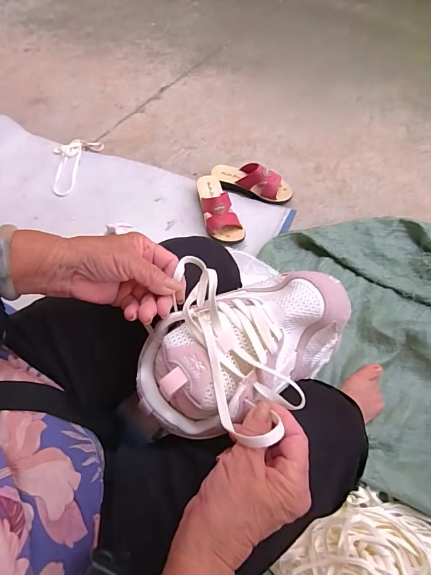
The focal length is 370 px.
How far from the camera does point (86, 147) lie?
44.39 inches

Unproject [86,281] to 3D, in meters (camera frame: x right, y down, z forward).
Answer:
(-0.117, -0.007, 0.314)

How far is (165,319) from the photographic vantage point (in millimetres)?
334

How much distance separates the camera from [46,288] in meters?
0.309

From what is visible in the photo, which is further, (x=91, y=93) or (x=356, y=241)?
(x=91, y=93)

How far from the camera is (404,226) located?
953 millimetres

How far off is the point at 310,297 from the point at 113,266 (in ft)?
0.607

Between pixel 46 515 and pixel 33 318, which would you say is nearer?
pixel 46 515

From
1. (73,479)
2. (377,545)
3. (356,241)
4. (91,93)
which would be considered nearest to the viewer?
(73,479)

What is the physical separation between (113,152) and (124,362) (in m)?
0.941

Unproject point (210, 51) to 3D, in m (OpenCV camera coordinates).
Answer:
(-0.034, -0.916, 1.409)

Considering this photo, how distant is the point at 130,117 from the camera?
4.014 ft

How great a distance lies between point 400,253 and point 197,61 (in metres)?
1.045

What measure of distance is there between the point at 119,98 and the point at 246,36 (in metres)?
0.622

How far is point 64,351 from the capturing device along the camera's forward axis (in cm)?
37.1

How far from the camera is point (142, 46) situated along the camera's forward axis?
4.724 ft

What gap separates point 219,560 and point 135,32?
185.4cm

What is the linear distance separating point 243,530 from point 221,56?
155.2 centimetres

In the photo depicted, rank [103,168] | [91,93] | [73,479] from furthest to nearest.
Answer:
[91,93]
[103,168]
[73,479]

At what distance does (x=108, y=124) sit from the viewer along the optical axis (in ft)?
3.916

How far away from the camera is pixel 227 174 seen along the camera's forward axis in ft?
3.409

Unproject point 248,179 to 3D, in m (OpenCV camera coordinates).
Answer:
(0.077, -0.300, 1.009)

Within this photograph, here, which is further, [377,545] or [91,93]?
[91,93]
